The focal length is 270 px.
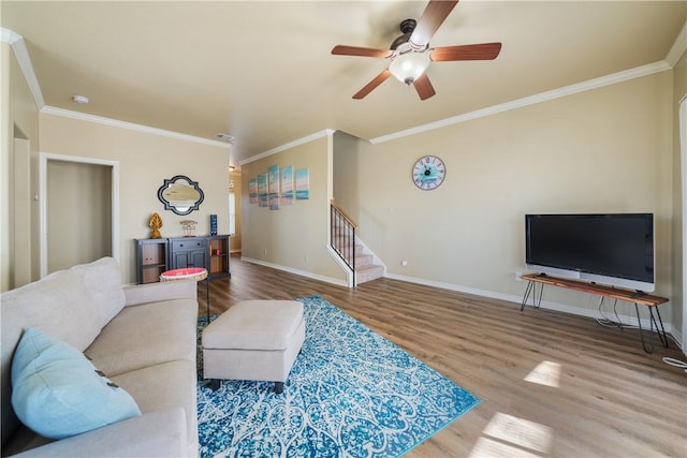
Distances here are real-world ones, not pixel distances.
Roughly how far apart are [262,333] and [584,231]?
346cm

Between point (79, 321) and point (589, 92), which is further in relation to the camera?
point (589, 92)

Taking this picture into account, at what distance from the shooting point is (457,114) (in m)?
4.12

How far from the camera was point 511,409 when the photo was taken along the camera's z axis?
1711mm

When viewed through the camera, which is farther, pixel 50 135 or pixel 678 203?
pixel 50 135

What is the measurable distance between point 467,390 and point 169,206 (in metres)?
5.15

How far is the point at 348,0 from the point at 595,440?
123 inches

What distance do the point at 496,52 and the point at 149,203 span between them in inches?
206

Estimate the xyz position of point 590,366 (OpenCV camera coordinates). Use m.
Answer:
(2.00, 1.11, 2.18)

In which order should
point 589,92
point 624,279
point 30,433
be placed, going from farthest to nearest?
point 589,92 > point 624,279 > point 30,433

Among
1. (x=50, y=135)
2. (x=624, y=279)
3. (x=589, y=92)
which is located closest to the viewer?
(x=624, y=279)

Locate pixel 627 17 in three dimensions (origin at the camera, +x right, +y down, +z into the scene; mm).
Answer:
(2217, -1651, 2107)

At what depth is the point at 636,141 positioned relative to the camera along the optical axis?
2918 mm

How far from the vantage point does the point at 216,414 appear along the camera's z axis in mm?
1666

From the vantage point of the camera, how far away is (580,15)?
2.09 m

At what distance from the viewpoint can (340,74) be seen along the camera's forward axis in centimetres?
290

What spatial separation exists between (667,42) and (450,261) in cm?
320

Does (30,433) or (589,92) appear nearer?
(30,433)

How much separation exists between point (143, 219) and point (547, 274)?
6068 mm

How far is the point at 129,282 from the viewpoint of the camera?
444cm

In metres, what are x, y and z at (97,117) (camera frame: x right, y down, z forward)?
(-3.68, -1.67, 4.04)

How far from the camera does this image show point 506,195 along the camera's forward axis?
384cm

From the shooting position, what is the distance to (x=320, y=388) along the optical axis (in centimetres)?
191
